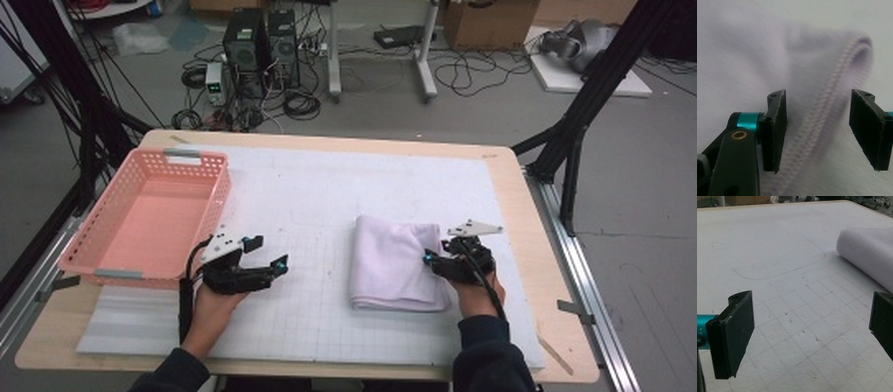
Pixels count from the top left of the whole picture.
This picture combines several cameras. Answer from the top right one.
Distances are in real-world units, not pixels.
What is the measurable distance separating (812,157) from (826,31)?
129mm

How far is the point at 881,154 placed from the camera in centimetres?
7.3

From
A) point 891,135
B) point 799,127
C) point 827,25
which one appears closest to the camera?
point 891,135

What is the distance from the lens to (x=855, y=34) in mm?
181

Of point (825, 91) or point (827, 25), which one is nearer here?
point (825, 91)

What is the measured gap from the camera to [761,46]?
0.584ft

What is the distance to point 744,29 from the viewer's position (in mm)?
192

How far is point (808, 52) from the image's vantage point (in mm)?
172

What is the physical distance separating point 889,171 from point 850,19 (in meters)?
0.155

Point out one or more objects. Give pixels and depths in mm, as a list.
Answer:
- stitched hem (824, 110): 141 mm

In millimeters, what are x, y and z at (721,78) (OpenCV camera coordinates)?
(-66, -17, 161)

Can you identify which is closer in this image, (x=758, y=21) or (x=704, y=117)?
(x=704, y=117)

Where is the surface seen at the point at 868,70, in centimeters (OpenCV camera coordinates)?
(6.7, -2.5, 15.8)

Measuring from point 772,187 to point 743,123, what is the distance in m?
0.040

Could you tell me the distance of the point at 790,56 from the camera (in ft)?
0.561

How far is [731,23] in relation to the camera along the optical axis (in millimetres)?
198

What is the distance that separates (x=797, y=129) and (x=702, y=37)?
0.471 feet

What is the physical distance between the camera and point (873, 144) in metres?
0.076
